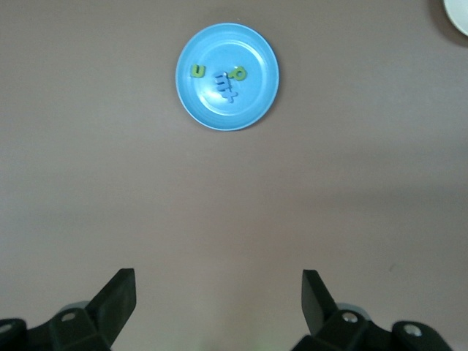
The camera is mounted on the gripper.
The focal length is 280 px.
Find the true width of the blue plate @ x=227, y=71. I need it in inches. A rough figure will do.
It's about 8 inches across.
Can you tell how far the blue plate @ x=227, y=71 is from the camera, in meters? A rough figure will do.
The camera is 0.56 meters from the blue plate @ x=227, y=71.
